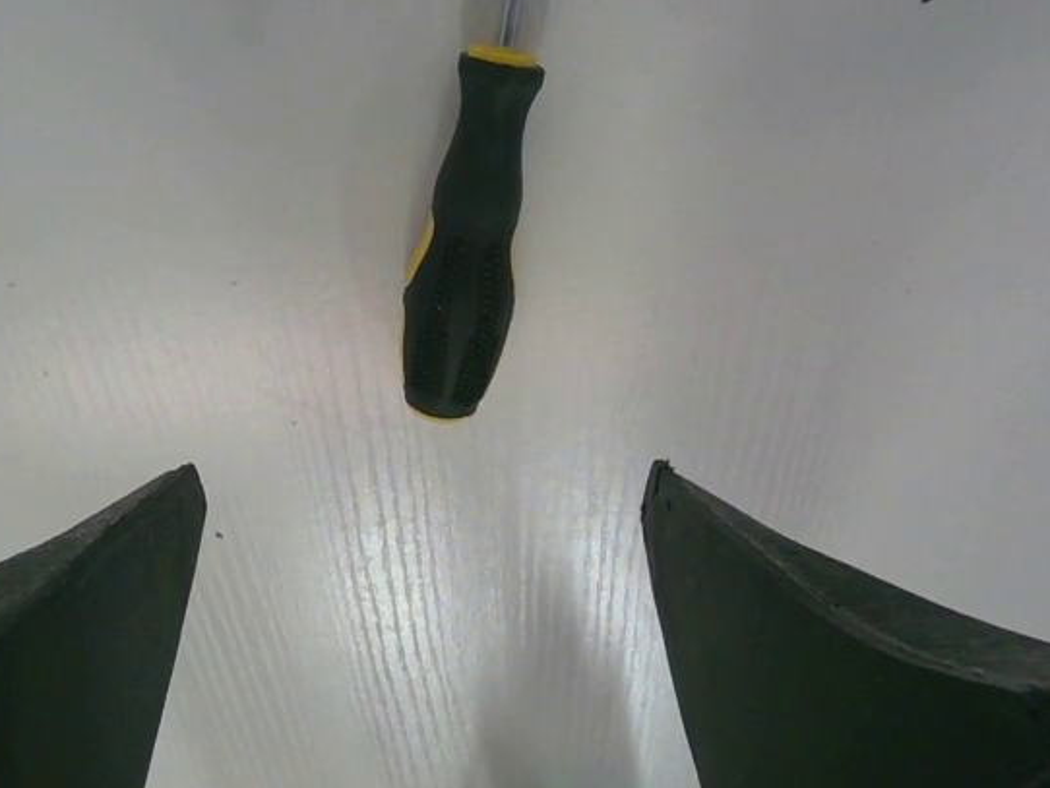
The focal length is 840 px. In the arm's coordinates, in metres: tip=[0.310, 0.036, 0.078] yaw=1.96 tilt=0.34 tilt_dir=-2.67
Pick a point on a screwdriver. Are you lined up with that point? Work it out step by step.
Screwdriver: pixel (462, 252)
Going straight down, the gripper lands at: (427, 358)
Gap right in the image ≈ 0.007 m
Gap up in the image ≈ 0.024 m
Image right, in the arm's axes = (cos(yaw), sin(yaw)) = (cos(1.96), sin(1.96)) = (-0.379, 0.925)
Image up, in the arm's axes = (-sin(yaw), cos(yaw)) = (-0.925, -0.379)
Move = gap right * image right + gap up * image up = 0.007 * (-0.379, 0.925) + 0.024 * (-0.925, -0.379) = (-0.025, -0.003) m
Target = tip + move = (0.310, 0.036) + (-0.025, -0.003) = (0.285, 0.033) m
Distance to move = sqrt((-0.025)^2 + (-0.003)^2) = 0.025 m
Lined up (within 0.02 m)? 0.025 >= 0.02, so no
